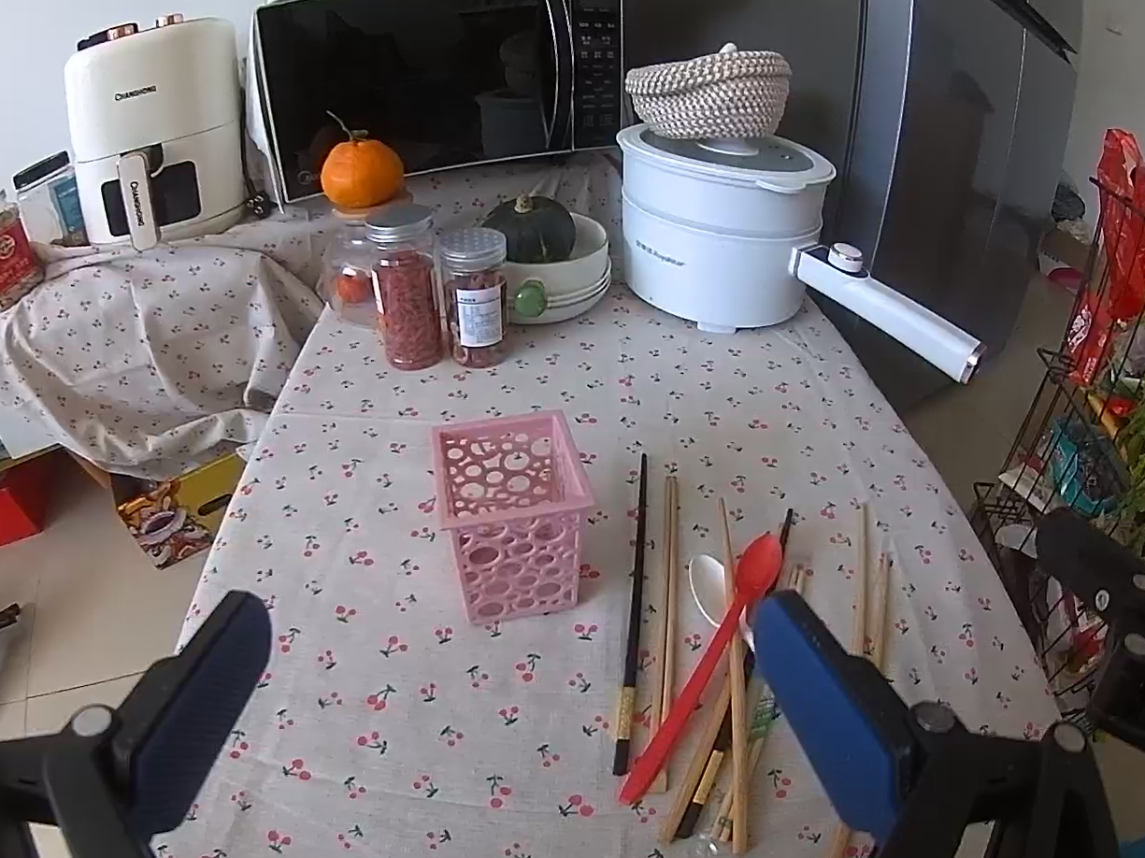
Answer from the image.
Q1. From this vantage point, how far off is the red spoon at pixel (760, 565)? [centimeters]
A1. approximately 32.8 centimeters

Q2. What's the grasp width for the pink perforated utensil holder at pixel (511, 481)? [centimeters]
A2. approximately 7.3 centimeters

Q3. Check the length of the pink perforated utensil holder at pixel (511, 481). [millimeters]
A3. approximately 119 millimeters

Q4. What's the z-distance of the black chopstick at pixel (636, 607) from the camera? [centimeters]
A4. approximately 33.6 centimeters

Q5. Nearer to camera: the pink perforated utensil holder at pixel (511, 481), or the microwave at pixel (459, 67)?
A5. the pink perforated utensil holder

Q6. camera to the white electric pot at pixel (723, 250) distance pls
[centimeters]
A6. approximately 49.8 centimeters

